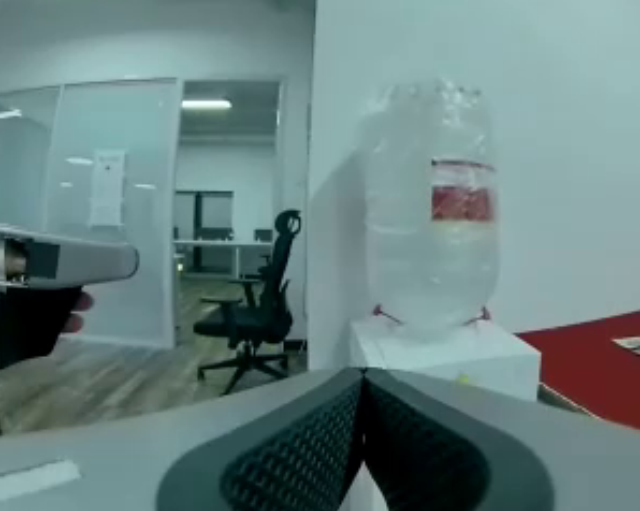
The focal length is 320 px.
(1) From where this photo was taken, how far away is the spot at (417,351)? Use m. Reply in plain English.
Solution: The spot at (417,351) lies at roughly 0.498 meters from the camera.
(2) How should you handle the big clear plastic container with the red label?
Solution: Grip it gently so it doesn't crumple, and keep it upright.
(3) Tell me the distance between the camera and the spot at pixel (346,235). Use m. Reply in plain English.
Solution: The spot at pixel (346,235) has a depth from the camera of 0.734 meters.
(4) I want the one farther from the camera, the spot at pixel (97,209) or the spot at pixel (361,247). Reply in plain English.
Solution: Of the pair the spot at pixel (97,209) and the spot at pixel (361,247), the one farther out is the spot at pixel (97,209).
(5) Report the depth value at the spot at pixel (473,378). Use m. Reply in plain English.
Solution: From where the picture was taken, the spot at pixel (473,378) is about 0.456 meters away.
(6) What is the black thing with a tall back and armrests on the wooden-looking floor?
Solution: An office chair.
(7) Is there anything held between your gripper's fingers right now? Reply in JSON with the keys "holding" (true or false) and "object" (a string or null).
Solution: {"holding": false, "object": null}
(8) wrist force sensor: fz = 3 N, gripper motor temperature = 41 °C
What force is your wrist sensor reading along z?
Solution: 3 N
